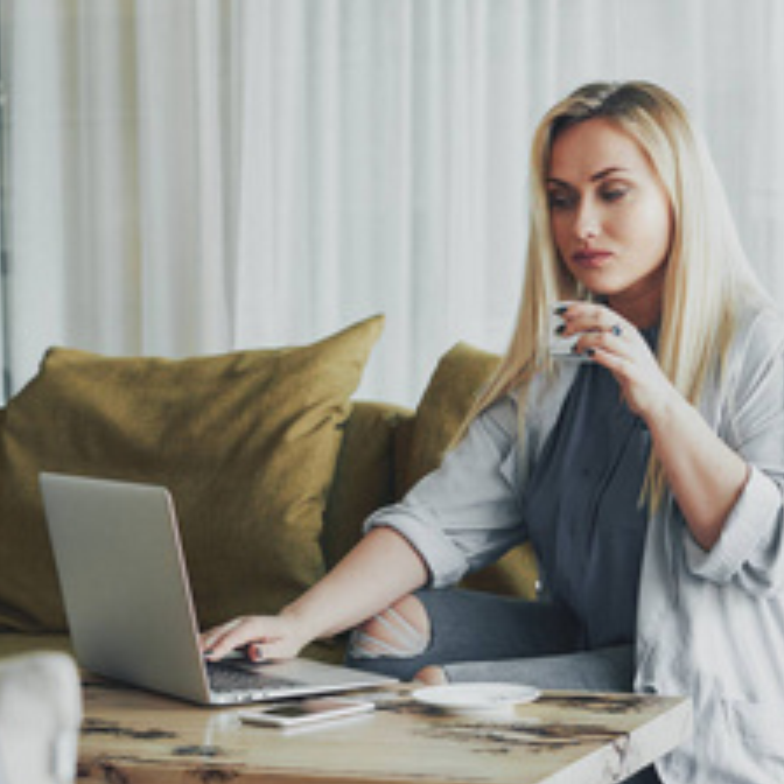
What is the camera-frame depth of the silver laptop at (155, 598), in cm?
160.7
